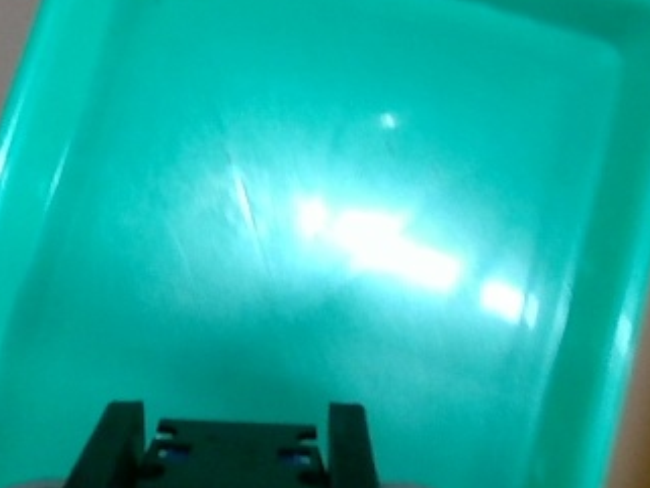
| the point at <209, 43> or the point at <98, 466> in front | the point at <98, 466> |
| the point at <448, 11> depth | 0.32 m |
| the point at <248, 169> observed depth | 0.32 m |
| depth of the point at <23, 284> | 0.31 m |
| measured depth of the point at <610, 227> | 0.31 m |
| distance camera to the point at <239, 389> | 0.31 m |
